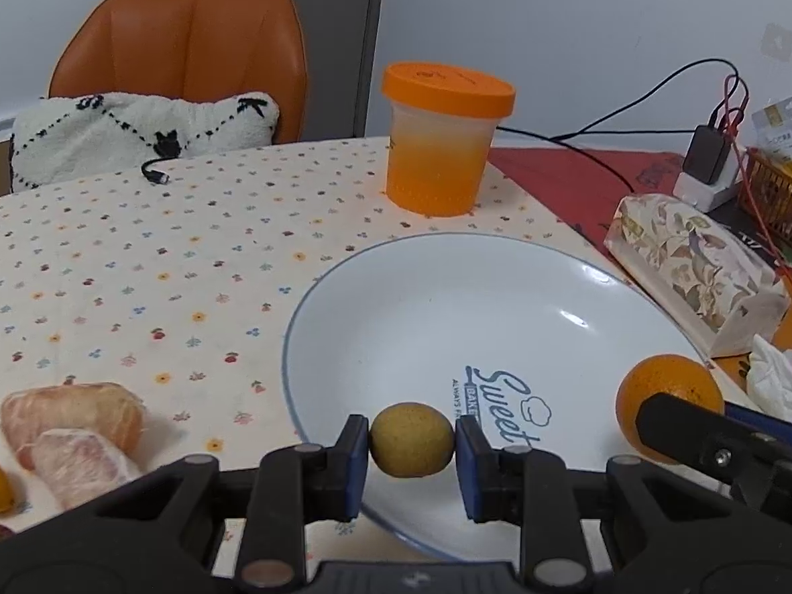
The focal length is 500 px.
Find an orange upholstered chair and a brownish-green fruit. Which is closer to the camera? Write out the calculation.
Orange upholstered chair: at (186, 43), depth ≈ 71.3 cm
Brownish-green fruit: at (410, 438), depth ≈ 13.8 cm
Depths: 13.8 < 71.3
Closer to the camera: brownish-green fruit
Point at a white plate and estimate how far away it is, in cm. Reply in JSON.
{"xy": [554, 289], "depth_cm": 28.2}
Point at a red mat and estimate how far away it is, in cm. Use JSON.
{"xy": [580, 184], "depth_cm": 49.1}
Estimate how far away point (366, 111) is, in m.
1.74
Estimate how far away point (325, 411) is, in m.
0.19
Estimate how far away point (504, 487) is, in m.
0.10
